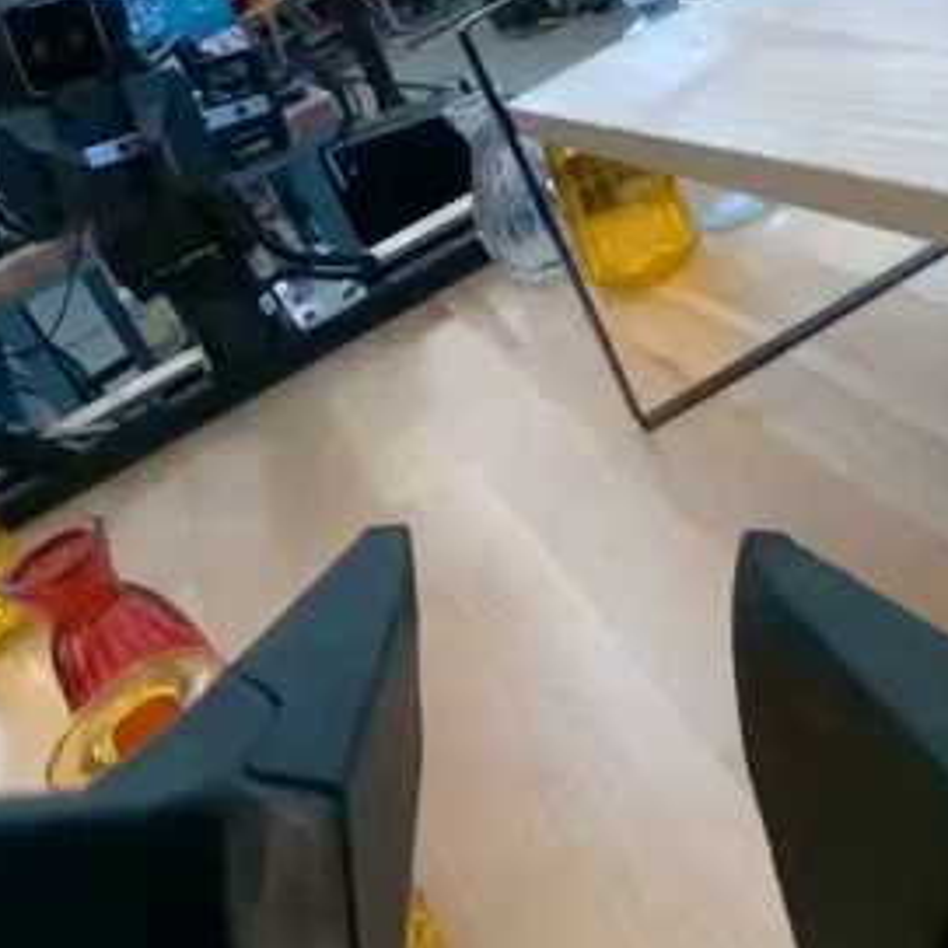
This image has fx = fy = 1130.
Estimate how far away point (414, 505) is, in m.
0.489
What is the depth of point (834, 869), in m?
0.080
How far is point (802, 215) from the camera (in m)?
0.569
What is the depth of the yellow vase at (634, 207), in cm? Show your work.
Real size ≈ 6.2 cm
Endpoints: (566, 227), (681, 195)
Apparent size = √((681 − 566)² + (227 − 195)²) = 119 px
Distance from the camera = focal length × real size ÷ apparent size = 1130 × 6.2 ÷ 119 = 58.9 cm
